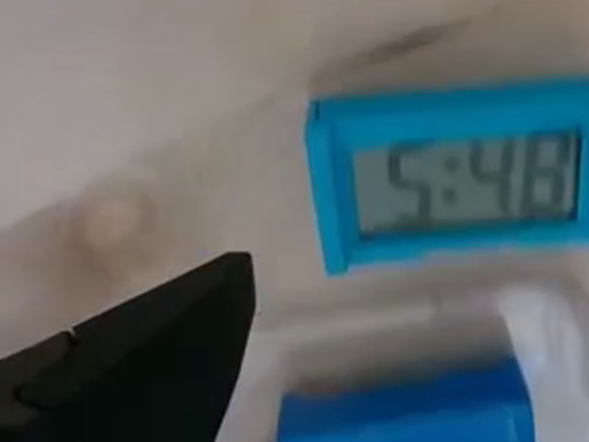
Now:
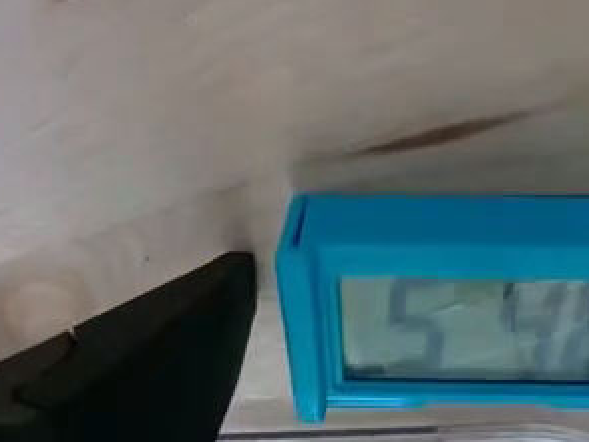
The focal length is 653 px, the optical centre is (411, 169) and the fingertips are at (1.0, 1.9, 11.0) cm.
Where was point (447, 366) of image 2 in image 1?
[435, 219]
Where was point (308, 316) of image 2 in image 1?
[330, 186]
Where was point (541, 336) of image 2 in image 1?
[503, 185]
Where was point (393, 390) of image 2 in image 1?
[398, 245]
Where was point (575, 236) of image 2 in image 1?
[515, 103]
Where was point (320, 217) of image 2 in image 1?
[332, 110]
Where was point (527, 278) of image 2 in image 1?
[486, 134]
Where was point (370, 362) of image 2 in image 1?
[378, 223]
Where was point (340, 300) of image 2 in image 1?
[353, 170]
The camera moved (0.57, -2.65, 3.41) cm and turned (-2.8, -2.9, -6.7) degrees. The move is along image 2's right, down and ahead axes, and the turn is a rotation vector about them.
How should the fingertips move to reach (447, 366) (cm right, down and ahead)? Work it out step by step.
In image 1: (435, 219)
Lens distortion: small
Without the rotation = (435, 219) rotated by (2.8, 2.9, 6.7) degrees = (464, 192)
Parallax in y = 192 - 366 = -174 px
Pixels from centre = 192 - 169 = 23 px
Depth = (focal length * move down - pixels from centre * move ahead) / parallax = (653 * (-2.65) - 23 * 3.41) / (-174) = (-1730.45 - 78.43) / (-174) = -1808.88 / (-174) = 10.4 cm
Right of the camera = (x - centre x) * depth / focal length = (447 - 411) * 10.4 / 653 = 0.6 cm
Down from the camera = (y - centre y) * depth / focal length = (366 - 169) * 10.4 / 653 = 3.1 cm
Offset = (right, down, depth) - fingertips = (0.6, 3.1, 10.4) - (1.0, 1.9, 11.0) = (-0.4, 1.2, -0.6) cm
Between the fingers? yes
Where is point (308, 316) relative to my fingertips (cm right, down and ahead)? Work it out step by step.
In image 1: (330, 186)
Lens distortion: small
Without the rotation = (330, 186) rotated by (2.8, 2.9, 6.7) degrees = (364, 147)
Parallax in y = 147 - 316 = -169 px
Pixels from centre = 147 - 169 = -22 px
Depth = (focal length * move down - pixels from centre * move ahead) / parallax = (653 * (-2.65) - (-22) * 3.41) / (-169) = (-1730.45 - (-75.02)) / (-169) = -1655.43 / (-169) = 9.8 cm
Right of the camera = (x - centre x) * depth / focal length = (308 - 411) * 9.8 / 653 = -1.5 cm
Down from the camera = (y - centre y) * depth / focal length = (316 - 169) * 9.8 / 653 = 2.2 cm
Offset = (right, down, depth) - fingertips = (-1.5, 2.2, 9.8) - (1.0, 1.9, 11.0) = (-2.5, 0.3, -1.2) cm
Between the fingers? maybe
